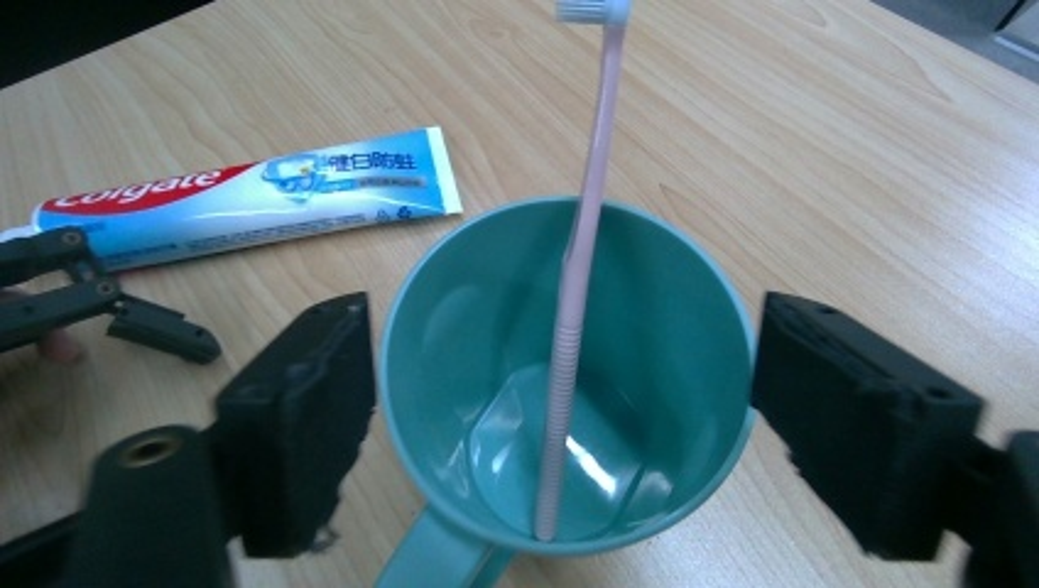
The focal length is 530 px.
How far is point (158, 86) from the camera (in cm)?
33.4
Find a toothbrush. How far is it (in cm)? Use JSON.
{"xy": [574, 290], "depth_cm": 14.6}
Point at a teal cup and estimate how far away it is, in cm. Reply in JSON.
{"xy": [662, 400], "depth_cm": 17.9}
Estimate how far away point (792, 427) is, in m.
0.084
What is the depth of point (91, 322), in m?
0.250
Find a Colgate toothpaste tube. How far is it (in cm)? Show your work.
Position in the image: (381, 180)
Edges: (221, 170), (234, 247)
Size in the image = sqrt((234 - 221)**2 + (247 - 170)**2) = 78 px
Real size ~ 3.7 cm
Depth = focal length * real size / size in the image = 530 * 3.7 / 78 = 25.1 cm
